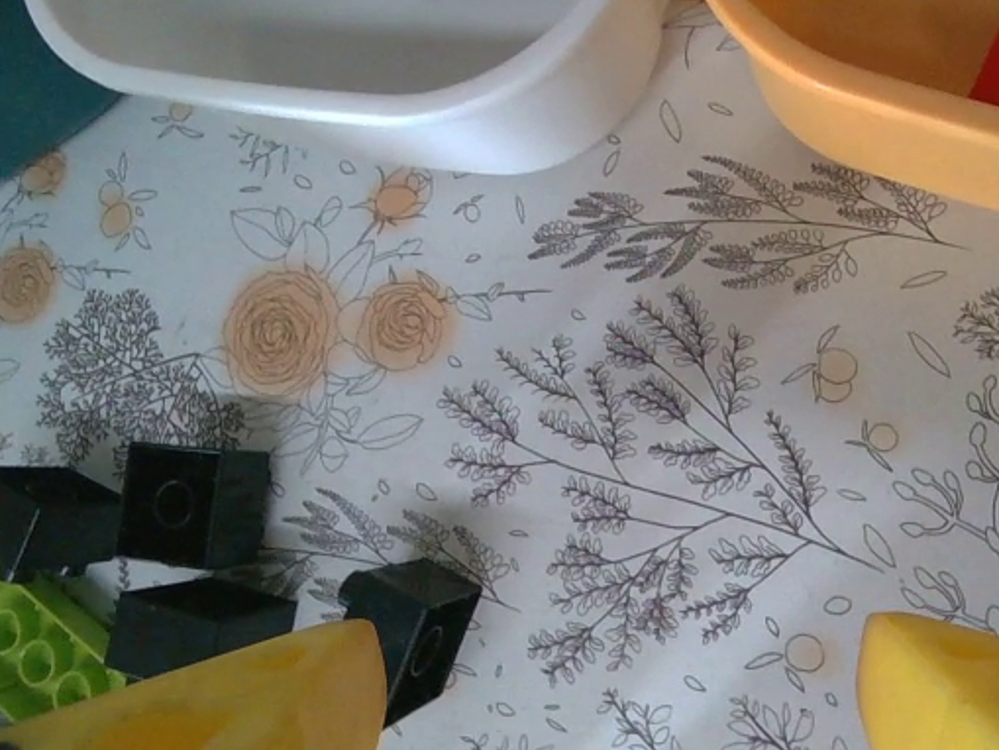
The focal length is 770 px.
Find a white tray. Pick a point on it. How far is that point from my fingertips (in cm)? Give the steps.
Where the fingertips would meet: pixel (621, 656), depth: about 9.3 cm
White tray: pixel (371, 42), depth: about 23.4 cm
Forward = object depth - fingertip depth = 23.4 - 9.3 = 14.1 cm
Right of the fingertips: about -7.5 cm
Down from the fingertips: about -13.5 cm
Total distance = sqrt(forward^2 + right^2 + down^2) = sqrt(14.1^2 + (-7.5)^2 + (-13.5)^2) = 20.9 cm
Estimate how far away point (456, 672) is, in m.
0.202
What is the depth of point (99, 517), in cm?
22.1
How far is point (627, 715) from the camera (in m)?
0.190
